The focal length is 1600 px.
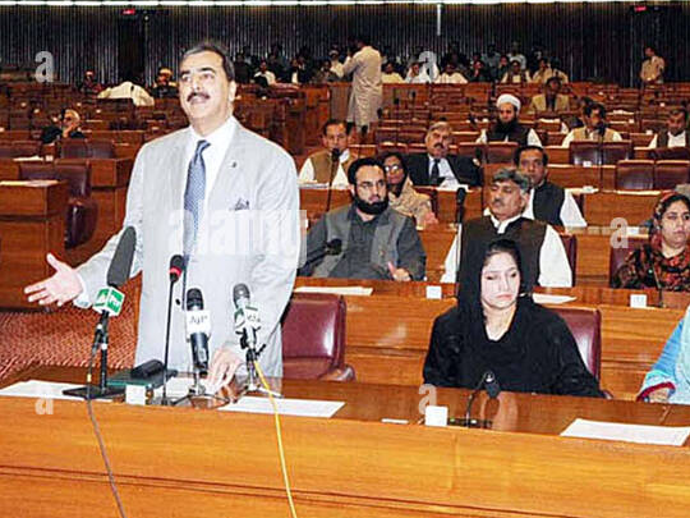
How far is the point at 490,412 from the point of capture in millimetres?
3538

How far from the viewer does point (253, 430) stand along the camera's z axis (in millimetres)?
3405

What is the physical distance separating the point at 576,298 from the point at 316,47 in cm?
2146

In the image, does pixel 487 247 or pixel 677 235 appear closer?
pixel 487 247

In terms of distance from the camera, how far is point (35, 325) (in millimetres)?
8959

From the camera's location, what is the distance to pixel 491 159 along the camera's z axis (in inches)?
451

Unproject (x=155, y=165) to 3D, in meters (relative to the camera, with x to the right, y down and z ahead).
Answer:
(-0.47, -0.23, 3.92)

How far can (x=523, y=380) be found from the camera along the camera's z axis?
4.48 metres

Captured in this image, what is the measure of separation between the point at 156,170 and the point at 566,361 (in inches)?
51.5

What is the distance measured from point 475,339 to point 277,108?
12574mm

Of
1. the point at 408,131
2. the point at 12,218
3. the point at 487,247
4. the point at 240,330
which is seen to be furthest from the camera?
the point at 408,131

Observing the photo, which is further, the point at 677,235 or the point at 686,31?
the point at 686,31

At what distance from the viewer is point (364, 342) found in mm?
6048

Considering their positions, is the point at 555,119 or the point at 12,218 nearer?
the point at 12,218

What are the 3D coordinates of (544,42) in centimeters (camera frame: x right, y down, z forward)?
(330, -357, 2677)

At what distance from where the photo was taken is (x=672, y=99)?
2048 centimetres

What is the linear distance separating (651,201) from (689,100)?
11.7 metres

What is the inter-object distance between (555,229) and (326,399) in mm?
3931

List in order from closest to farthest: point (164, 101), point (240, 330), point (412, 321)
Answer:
point (240, 330), point (412, 321), point (164, 101)

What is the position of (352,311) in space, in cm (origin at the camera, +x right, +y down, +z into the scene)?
(3, 20, 600)

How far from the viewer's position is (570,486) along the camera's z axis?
3232 millimetres

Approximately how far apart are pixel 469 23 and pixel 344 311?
878 inches

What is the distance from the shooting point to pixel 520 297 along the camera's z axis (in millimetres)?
4546
